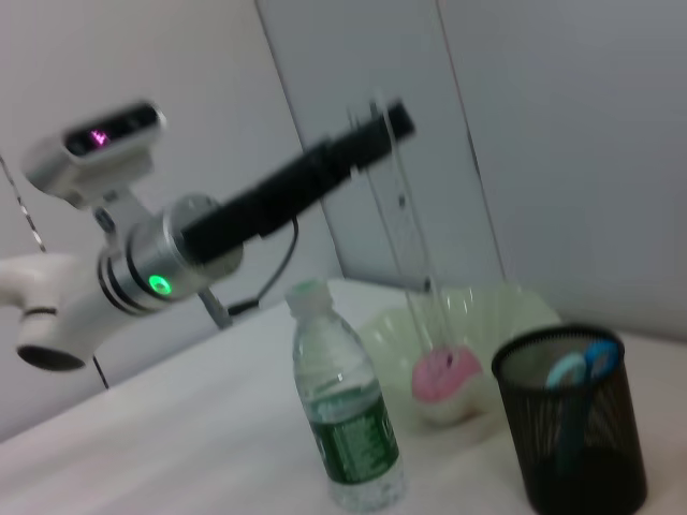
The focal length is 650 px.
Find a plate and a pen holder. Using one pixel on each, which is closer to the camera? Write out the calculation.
Plate: at (516, 305), depth ≈ 64.7 cm
Pen holder: at (574, 440), depth ≈ 40.0 cm
Comparison: 40.0 < 64.7
Answer: pen holder
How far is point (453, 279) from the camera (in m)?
0.84
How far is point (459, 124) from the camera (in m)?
0.71
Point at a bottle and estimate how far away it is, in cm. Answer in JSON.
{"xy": [347, 420], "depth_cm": 46.7}
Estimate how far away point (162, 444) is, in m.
0.70
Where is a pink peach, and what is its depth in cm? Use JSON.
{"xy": [449, 377], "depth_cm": 55.3}
